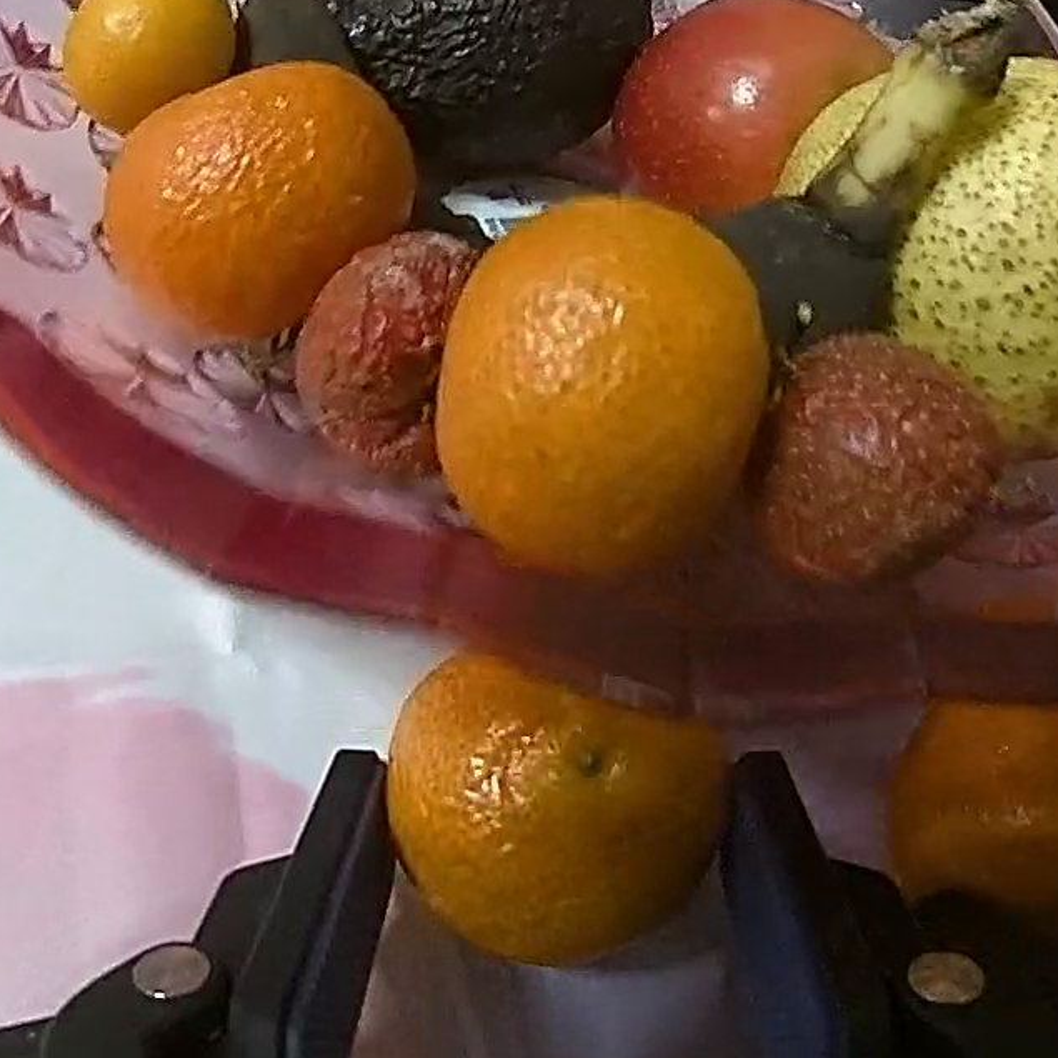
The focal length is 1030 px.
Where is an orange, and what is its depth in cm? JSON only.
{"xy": [552, 818], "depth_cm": 10.1}
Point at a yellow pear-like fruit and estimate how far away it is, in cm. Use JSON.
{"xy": [1043, 269], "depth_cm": 11.6}
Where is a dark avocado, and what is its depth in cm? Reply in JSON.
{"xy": [284, 20], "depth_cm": 16.7}
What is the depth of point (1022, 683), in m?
0.088
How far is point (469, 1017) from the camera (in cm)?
12.4
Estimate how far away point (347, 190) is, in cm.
12.8
